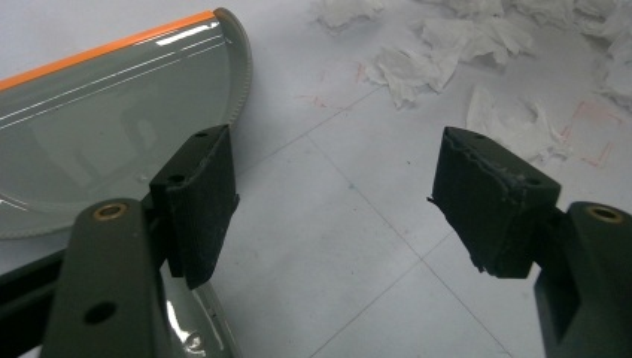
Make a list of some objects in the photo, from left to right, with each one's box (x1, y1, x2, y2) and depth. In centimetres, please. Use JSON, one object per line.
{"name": "gray dustpan", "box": [0, 9, 252, 239], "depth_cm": 18.9}
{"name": "crumpled white tissue", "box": [367, 48, 459, 109], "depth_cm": 21.3}
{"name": "crumpled white tissue", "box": [422, 18, 534, 66], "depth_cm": 22.6}
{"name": "crumpled white tissue", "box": [467, 85, 571, 161], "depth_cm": 18.8}

